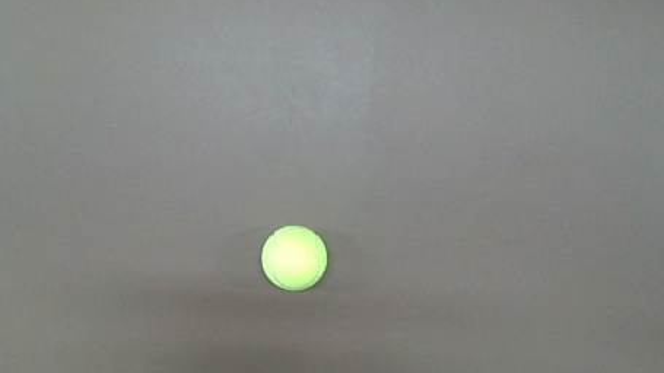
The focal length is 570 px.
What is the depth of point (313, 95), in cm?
59.6
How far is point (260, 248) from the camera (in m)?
0.611
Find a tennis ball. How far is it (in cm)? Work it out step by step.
Position in the image: (294, 251)
Endpoints: (261, 258), (326, 258)
Span in the image = 326 - 261 = 65 px
Actual span ~ 6.4 cm
Distance from the camera = focal length * actual span / span in the image = 570 * 6.4 / 65 = 56.1 cm
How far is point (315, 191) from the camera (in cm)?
60.5
